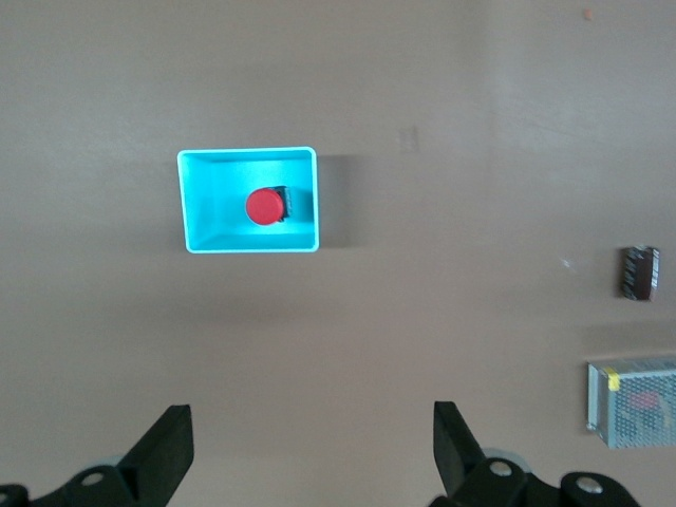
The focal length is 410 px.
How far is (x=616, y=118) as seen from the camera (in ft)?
1.50

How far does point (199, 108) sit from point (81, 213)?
203 millimetres

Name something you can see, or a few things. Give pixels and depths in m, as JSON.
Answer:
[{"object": "cyan tray", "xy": [249, 152], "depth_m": 0.422}]

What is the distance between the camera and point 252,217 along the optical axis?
42.3 cm

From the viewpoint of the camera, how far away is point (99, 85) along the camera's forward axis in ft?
1.57

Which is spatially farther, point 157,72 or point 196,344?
point 196,344

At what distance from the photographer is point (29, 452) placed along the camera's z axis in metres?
0.59

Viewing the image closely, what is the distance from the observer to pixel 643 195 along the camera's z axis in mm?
472

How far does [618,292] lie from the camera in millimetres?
497

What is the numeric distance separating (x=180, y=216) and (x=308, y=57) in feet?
0.80

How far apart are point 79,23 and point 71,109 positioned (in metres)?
0.10

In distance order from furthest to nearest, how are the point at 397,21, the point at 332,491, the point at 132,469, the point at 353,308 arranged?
the point at 332,491
the point at 353,308
the point at 397,21
the point at 132,469

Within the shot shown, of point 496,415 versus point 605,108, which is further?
point 496,415

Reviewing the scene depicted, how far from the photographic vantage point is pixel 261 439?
0.57 meters

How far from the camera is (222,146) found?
48.7cm

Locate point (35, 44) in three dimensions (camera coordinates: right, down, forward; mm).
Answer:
(-356, -248, 473)

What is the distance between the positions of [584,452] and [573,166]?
379 mm

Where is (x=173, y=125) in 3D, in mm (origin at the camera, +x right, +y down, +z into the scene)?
(-200, -158, 485)
